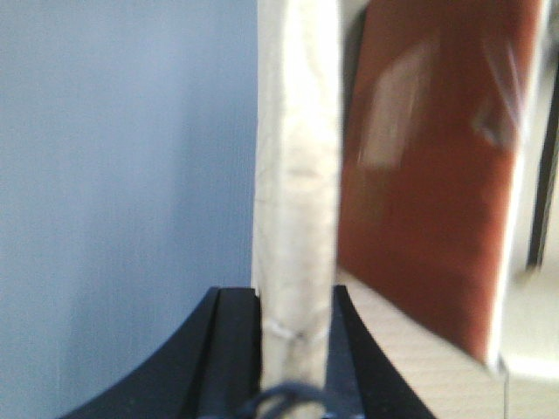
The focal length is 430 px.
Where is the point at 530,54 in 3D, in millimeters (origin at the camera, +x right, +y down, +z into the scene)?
(78, -41, 130)

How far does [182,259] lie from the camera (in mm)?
387

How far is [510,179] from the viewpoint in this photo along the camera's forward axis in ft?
0.43

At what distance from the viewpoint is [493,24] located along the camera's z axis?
14.0cm

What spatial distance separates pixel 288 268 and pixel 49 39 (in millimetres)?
399

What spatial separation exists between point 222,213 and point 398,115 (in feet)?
0.73

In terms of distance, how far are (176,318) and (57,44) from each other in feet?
0.88

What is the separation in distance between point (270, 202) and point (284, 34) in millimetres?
35

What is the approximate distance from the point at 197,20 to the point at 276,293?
369 millimetres

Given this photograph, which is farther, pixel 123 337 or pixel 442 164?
pixel 123 337

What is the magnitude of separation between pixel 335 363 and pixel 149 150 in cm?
34.3

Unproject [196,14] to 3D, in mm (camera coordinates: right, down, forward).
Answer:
(-67, -164, 404)

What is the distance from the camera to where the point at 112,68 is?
15.76 inches

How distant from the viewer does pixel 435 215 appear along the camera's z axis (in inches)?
6.34

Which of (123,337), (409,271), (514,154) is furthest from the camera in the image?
(123,337)

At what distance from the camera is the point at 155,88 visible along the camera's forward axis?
403 millimetres

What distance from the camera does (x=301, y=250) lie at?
8.7 cm

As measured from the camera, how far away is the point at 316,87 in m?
0.09

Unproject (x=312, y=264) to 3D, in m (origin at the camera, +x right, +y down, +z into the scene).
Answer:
(0.009, 0.015, 0.086)

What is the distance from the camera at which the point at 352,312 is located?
0.334ft

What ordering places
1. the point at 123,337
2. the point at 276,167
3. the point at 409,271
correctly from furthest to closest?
the point at 123,337, the point at 409,271, the point at 276,167

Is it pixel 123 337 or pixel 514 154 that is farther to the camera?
pixel 123 337

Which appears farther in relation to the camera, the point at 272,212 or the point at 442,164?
the point at 442,164
